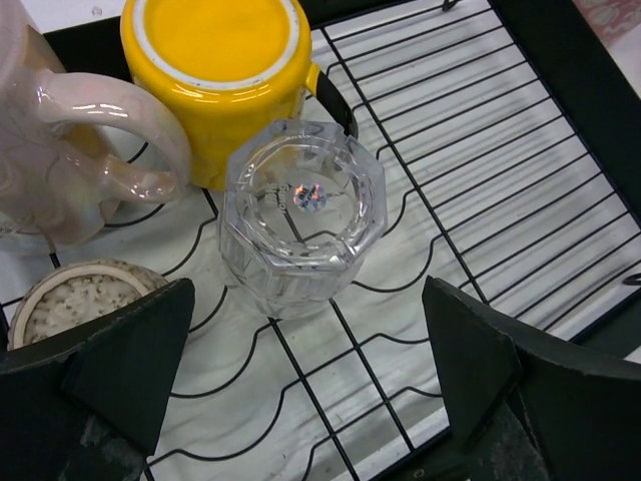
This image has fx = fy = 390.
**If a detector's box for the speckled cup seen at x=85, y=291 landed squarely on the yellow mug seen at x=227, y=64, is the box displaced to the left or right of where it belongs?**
right

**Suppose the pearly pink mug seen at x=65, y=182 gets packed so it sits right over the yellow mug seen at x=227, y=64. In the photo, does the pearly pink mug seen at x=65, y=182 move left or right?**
right

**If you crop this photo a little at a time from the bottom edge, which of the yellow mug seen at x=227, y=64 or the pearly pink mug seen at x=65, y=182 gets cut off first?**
the pearly pink mug

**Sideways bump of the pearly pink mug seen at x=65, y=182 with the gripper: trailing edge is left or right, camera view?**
right

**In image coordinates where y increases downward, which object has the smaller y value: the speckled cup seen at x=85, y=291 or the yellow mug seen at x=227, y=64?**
the yellow mug

